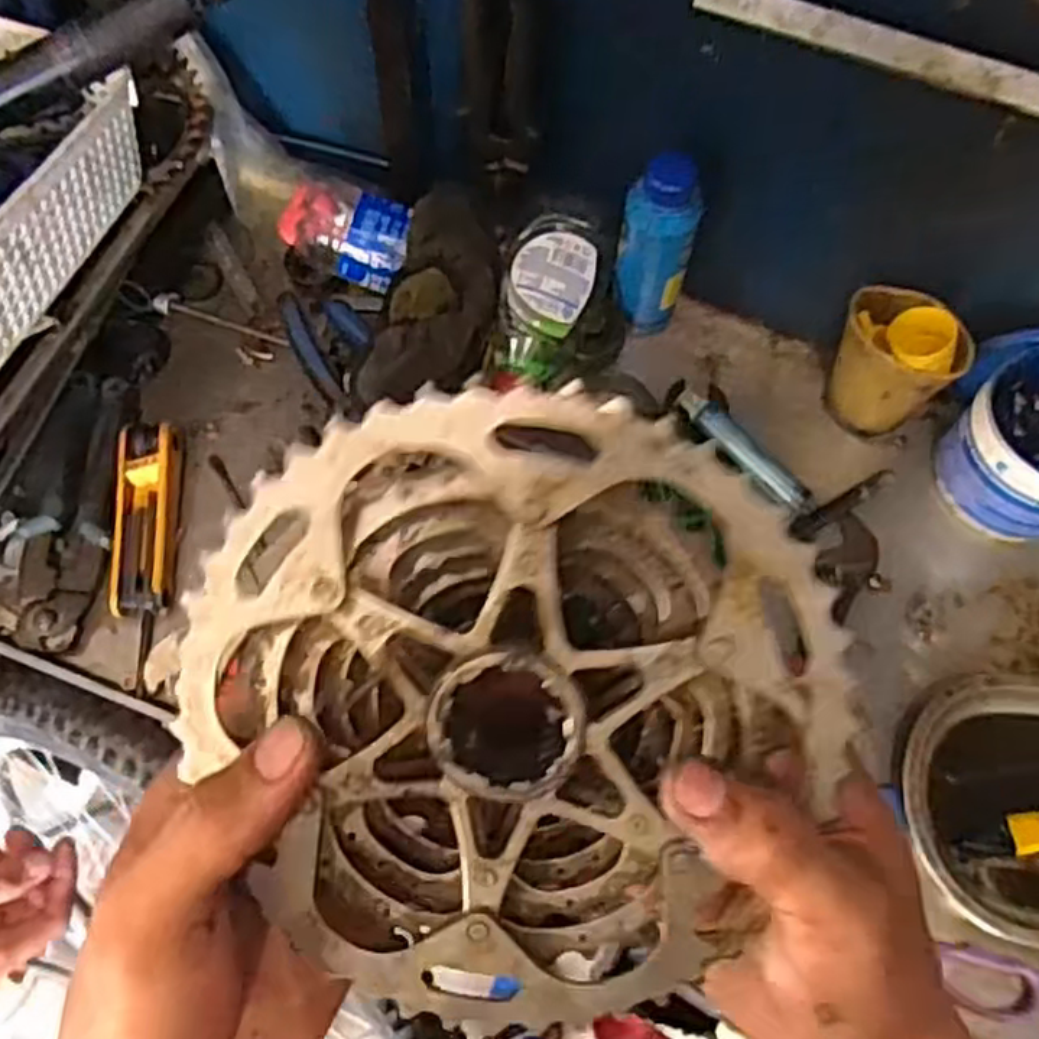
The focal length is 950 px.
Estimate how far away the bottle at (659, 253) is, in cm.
64.8
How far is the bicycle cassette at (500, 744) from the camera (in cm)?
27.5
